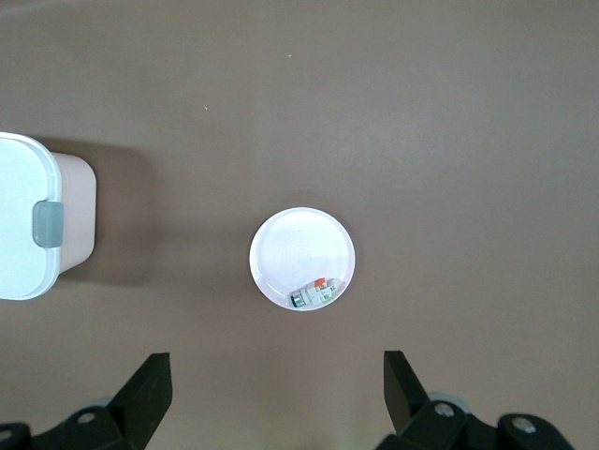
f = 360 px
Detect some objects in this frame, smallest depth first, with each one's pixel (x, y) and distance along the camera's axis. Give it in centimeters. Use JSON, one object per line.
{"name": "white plastic container", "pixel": [48, 199], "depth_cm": 50.0}
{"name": "small white bottle", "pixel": [318, 292], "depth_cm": 62.9}
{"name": "white round plate", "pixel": [295, 247], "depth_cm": 64.1}

